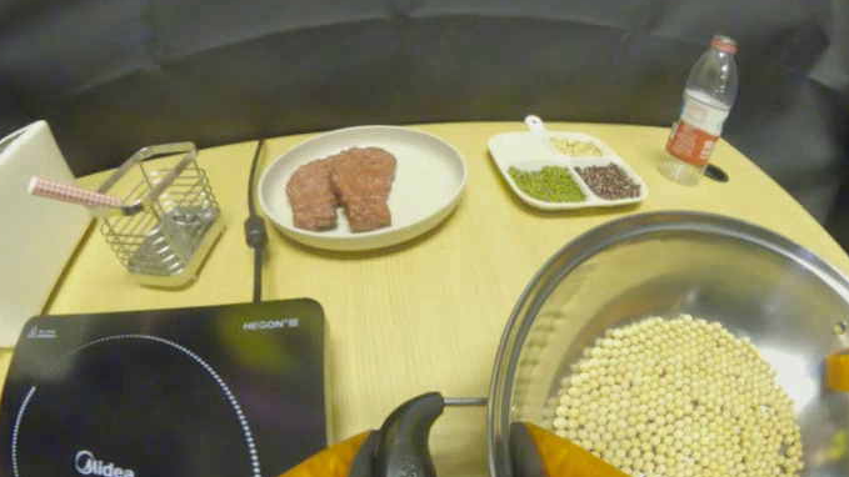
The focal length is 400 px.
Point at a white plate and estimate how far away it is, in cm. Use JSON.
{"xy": [432, 169], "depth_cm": 45.7}
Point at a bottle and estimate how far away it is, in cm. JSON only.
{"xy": [715, 81], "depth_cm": 35.4}
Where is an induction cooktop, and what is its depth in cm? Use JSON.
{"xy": [159, 415], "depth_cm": 17.6}
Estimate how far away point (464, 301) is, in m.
0.326
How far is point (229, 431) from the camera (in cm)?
17.7
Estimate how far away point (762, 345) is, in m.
0.220
